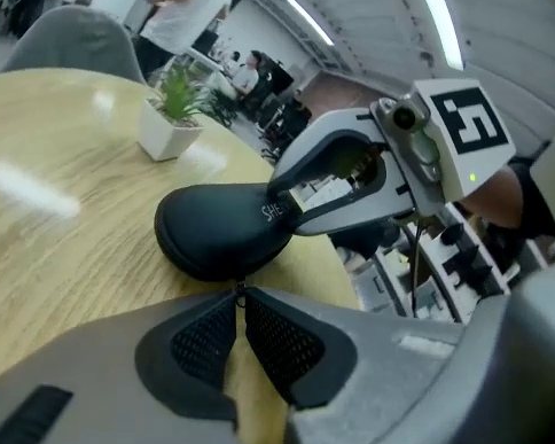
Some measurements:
[INFO] camera depth of pixel (312, 83) (cm): 431.1
[INFO] direct distance pixel (235, 108)–pixel (195, 182) (cm): 289.8
[INFO] straight-line distance pixel (376, 208) to pixel (318, 230) (cm): 4.6
[INFO] pixel (317, 269) distance to camera (cm): 26.4
[INFO] estimated 3D distance, pixel (312, 83) to pixel (359, 65) (cm): 155.1
[INFO] depth offset pixel (195, 182) relative to pixel (318, 230) (cm): 4.6
[INFO] range to pixel (359, 65) (cm): 319.1
[INFO] pixel (376, 208) distance from lens (cm): 12.3
